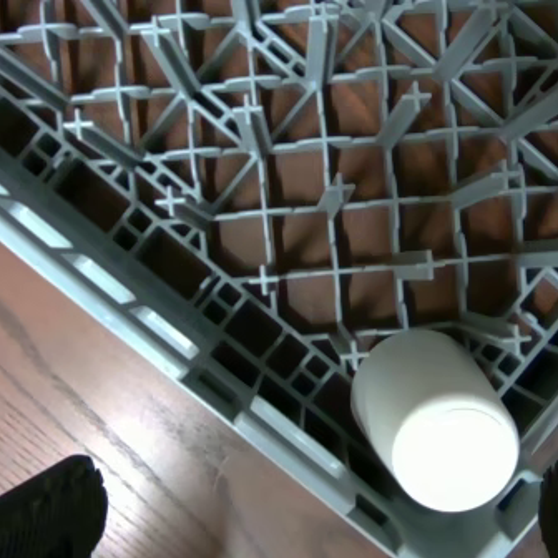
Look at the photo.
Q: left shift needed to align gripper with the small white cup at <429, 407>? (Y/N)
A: N
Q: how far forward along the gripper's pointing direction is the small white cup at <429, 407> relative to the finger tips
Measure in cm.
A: 11.9 cm
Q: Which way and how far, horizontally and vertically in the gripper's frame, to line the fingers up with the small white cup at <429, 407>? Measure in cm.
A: right by 4.9 cm, down by 7.2 cm
